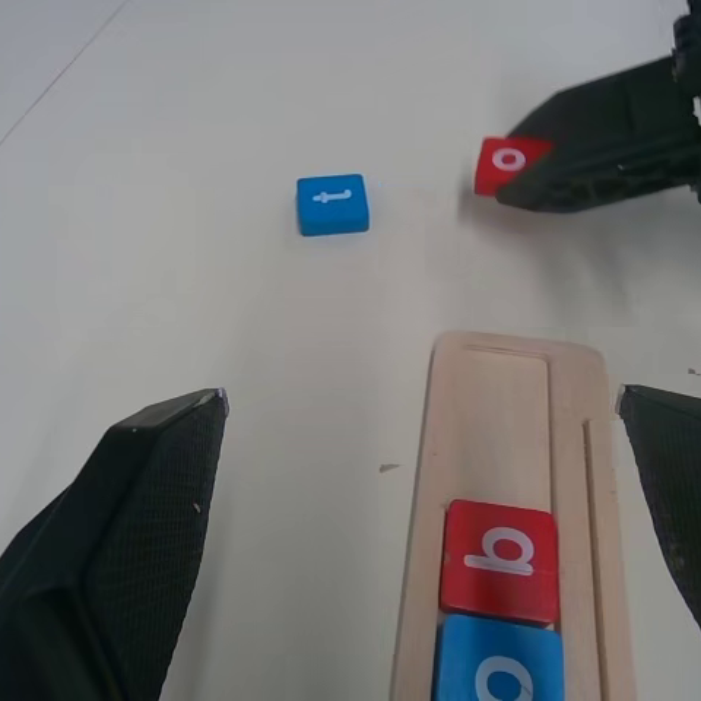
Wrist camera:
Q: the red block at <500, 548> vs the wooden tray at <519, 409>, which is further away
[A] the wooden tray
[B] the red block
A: A
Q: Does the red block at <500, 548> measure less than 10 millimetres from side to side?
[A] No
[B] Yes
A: A
